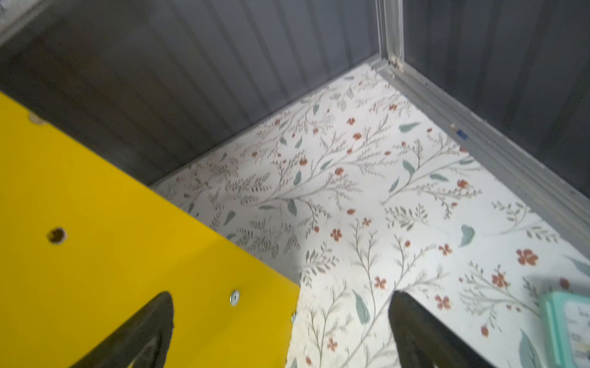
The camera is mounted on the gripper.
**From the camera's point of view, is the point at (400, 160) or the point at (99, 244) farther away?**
the point at (400, 160)

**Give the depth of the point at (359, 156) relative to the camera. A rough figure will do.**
40 cm

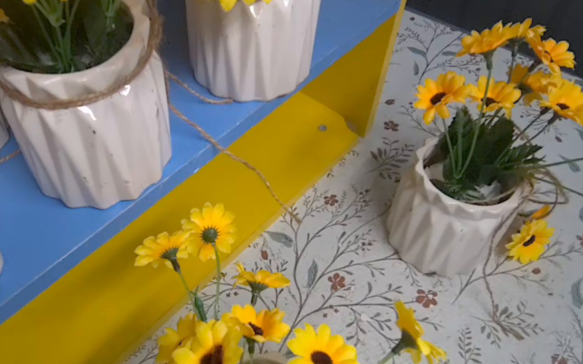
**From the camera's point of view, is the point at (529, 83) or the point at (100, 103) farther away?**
the point at (529, 83)

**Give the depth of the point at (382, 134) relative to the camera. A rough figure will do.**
55 cm

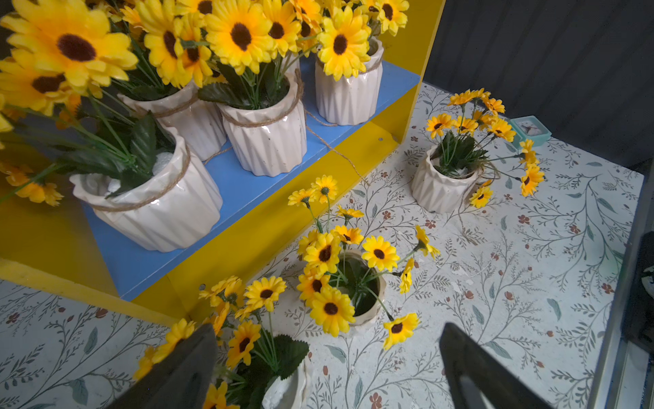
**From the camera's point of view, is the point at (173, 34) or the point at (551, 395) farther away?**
the point at (551, 395)

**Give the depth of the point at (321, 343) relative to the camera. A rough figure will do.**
31 cm

